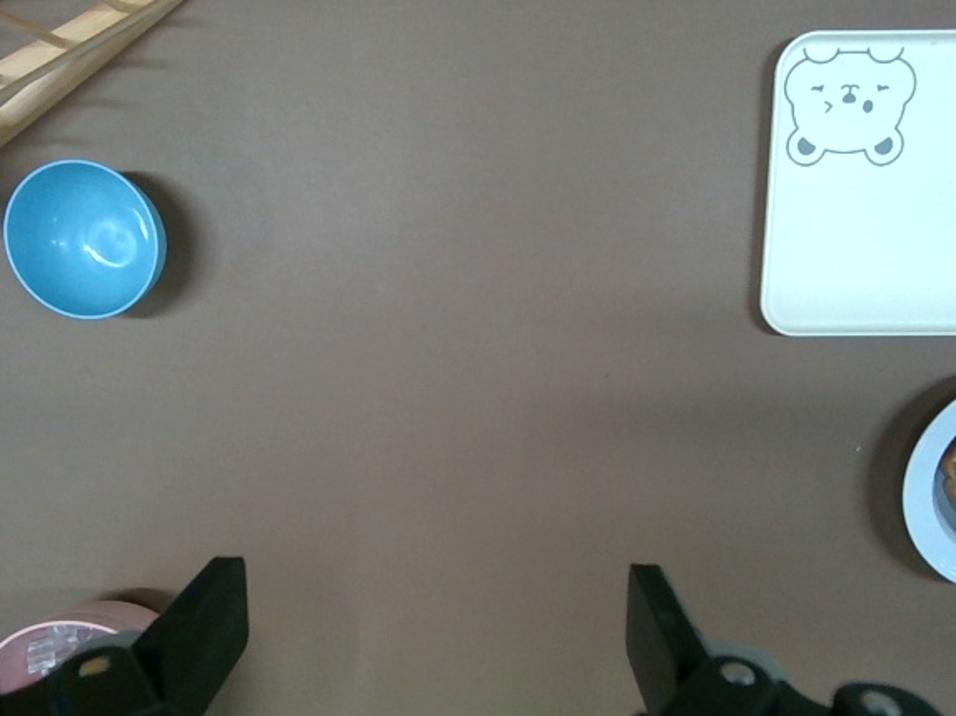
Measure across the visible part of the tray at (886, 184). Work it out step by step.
Physical size ≈ 26.7 cm
Edge pixels: (884, 32), (884, 334)
Size in the image = 334 - 32 = 302 px
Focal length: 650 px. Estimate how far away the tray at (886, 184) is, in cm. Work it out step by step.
Distance = focal length * physical size / size in the image = 650 * 26.7 / 302 = 57.5 cm
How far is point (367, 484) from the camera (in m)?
0.640
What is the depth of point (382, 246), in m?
0.602
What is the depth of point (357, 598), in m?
0.660
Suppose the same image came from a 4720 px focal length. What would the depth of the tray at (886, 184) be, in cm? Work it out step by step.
Distance = focal length * physical size / size in the image = 4720 * 26.7 / 302 = 417.3 cm
